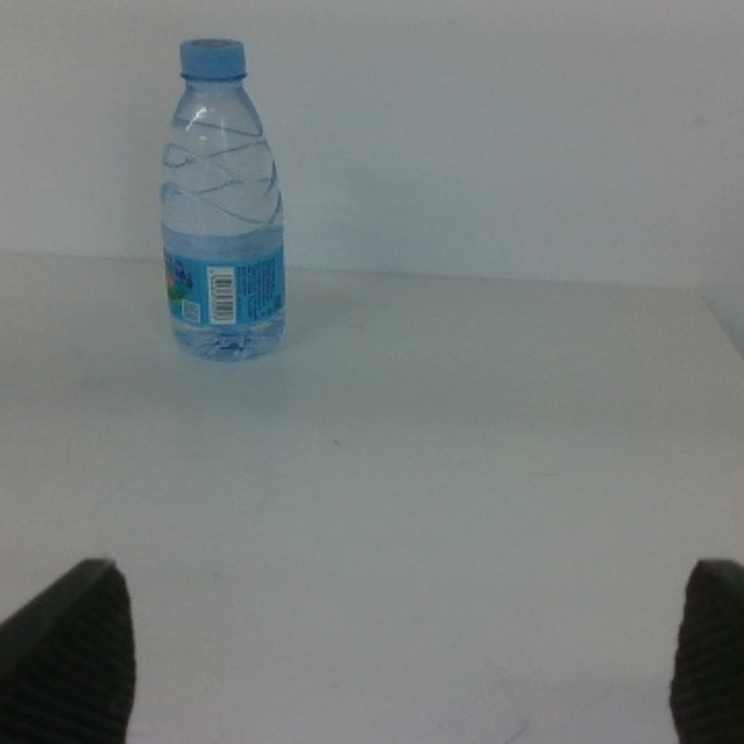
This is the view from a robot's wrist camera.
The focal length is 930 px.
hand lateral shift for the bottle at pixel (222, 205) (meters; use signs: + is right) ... -0.080
